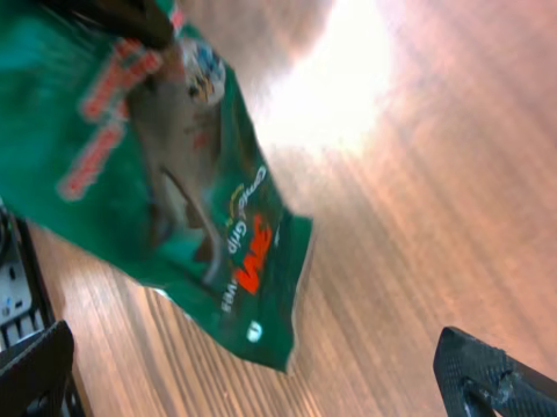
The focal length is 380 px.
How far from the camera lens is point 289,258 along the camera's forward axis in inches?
13.75

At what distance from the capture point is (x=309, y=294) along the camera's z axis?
348 mm

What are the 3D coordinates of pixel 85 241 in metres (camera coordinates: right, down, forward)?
(-0.069, 0.012, 0.131)

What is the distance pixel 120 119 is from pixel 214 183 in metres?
0.074

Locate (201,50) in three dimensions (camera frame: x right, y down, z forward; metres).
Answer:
(-0.039, -0.081, 0.189)

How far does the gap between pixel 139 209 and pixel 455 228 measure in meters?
0.280

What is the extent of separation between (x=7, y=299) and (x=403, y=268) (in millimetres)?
404

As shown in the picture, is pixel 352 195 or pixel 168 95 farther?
pixel 352 195

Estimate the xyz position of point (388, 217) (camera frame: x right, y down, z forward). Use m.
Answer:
(0.099, 0.008, 0.348)

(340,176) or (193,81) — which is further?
(340,176)

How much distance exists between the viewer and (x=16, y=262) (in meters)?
0.388

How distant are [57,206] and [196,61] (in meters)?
0.103

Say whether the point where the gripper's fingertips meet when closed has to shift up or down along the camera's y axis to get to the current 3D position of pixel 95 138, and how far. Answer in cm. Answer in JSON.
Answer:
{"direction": "up", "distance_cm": 6.0}

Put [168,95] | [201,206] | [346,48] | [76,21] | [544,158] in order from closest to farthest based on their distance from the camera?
1. [76,21]
2. [168,95]
3. [201,206]
4. [544,158]
5. [346,48]

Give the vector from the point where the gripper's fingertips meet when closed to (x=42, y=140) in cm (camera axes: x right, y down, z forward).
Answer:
(-6.9, -5.6, 2.1)

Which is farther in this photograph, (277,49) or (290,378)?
(277,49)

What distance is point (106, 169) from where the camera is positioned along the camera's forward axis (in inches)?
5.32

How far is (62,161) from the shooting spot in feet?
0.397

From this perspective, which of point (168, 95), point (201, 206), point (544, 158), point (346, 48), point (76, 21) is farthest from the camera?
point (346, 48)

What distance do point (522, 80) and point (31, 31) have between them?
38.0cm

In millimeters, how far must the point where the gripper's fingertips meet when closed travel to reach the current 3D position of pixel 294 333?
263

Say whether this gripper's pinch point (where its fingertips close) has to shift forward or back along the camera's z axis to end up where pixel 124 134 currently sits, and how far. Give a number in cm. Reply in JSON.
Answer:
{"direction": "forward", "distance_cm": 4.8}

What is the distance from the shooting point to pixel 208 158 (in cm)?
20.1

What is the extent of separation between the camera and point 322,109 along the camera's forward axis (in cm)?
37.8

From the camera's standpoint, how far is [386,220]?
34.7cm

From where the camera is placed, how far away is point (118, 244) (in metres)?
0.142

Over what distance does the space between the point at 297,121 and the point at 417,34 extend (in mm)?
142
